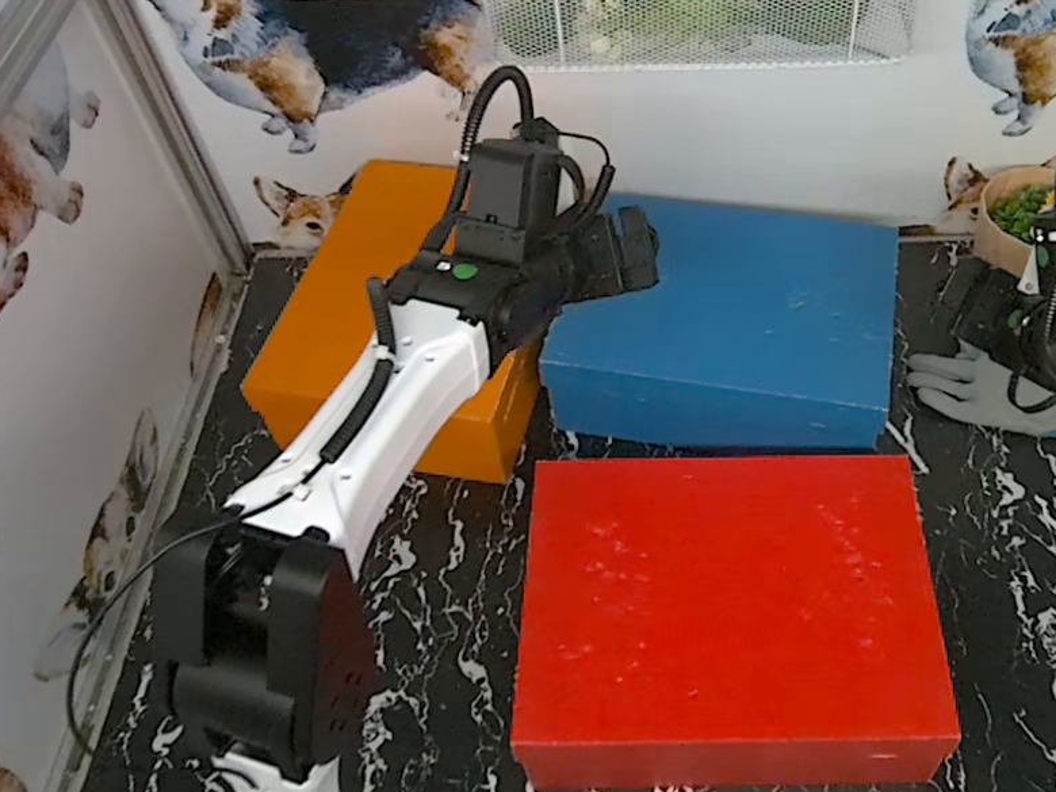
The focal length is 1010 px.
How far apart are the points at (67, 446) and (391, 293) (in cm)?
35.0
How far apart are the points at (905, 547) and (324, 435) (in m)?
0.51
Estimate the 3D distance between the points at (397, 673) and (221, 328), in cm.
54.1
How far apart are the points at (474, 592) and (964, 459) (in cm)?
50.9
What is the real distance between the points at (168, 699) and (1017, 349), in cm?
60.4
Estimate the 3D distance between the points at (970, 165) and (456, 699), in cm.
81.8
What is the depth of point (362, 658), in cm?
52.2
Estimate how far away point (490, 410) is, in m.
0.94
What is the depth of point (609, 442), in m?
1.06
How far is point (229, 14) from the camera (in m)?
1.03
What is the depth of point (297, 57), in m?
1.07
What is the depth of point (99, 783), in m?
0.85
